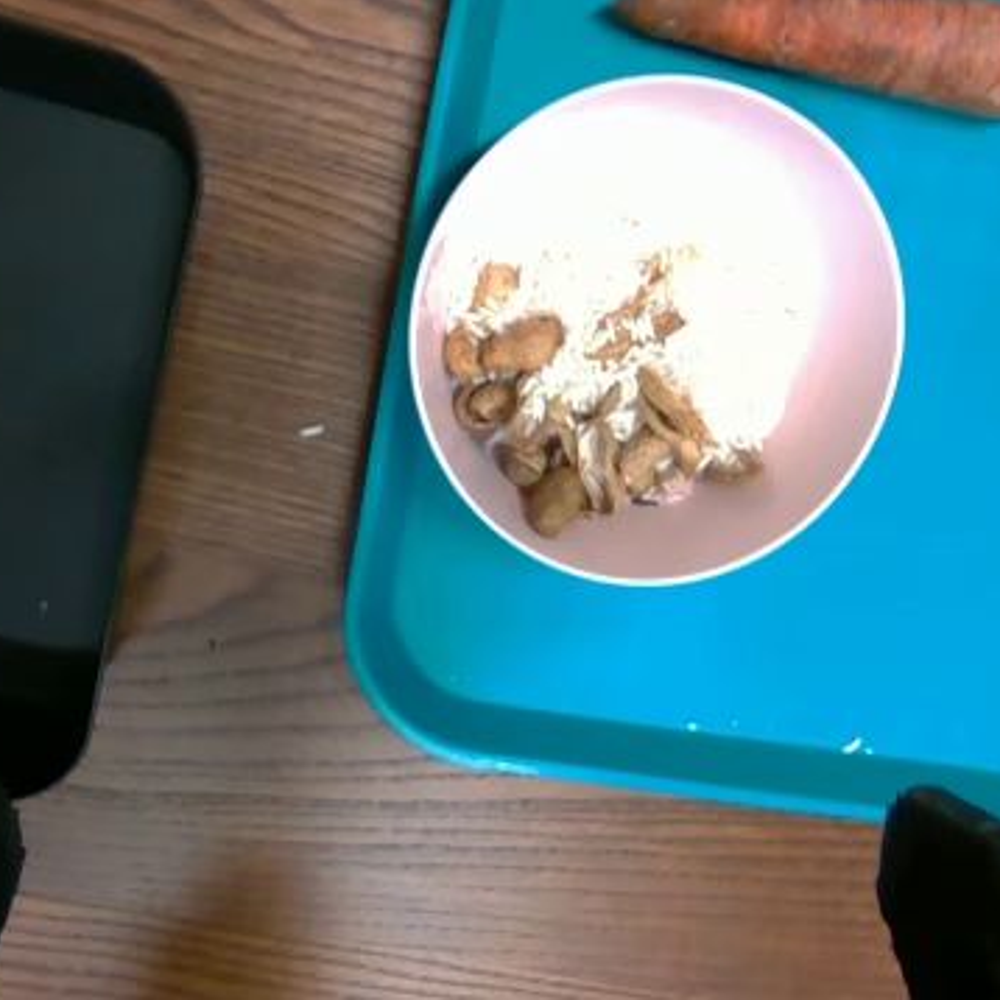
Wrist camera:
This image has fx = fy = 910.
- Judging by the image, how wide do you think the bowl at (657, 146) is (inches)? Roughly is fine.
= 5
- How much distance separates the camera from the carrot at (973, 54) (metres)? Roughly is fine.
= 0.23
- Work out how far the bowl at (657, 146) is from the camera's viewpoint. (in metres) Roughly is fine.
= 0.22
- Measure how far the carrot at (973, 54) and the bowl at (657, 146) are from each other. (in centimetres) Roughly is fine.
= 9
